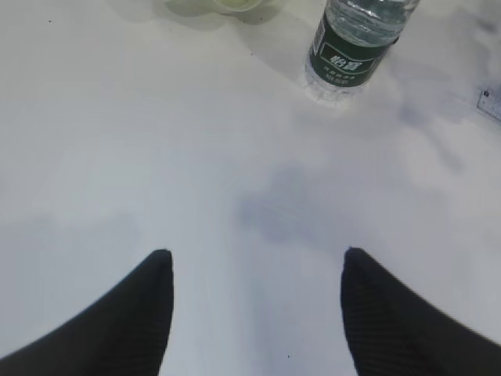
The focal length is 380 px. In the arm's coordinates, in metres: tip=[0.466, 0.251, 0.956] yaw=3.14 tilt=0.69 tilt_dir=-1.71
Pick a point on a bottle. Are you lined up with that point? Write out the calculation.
Bottle: at (357, 31)
Spot straight below the gripper: (228, 292)
Gap right in the image ~ 0.082 m
Gap up in the image ~ 0.172 m
Image right, in the arm's axes = (cos(yaw), sin(yaw)) = (cos(3.14), sin(3.14)) = (-1.000, 0.002)
Image up, in the arm's axes = (-sin(yaw), cos(yaw)) = (-0.002, -1.000)
Move = gap right * image right + gap up * image up = 0.082 * (-1.000, 0.002) + 0.172 * (-0.002, -1.000) = (-0.082, -0.172) m
Target = tip + move = (0.466, 0.251) + (-0.082, -0.172) = (0.384, 0.079) m
Distance to move = sqrt((-0.082)**2 + (-0.172)**2) = 0.191 m
Lined up (within 0.02 m)? 0.191 >= 0.02, so no
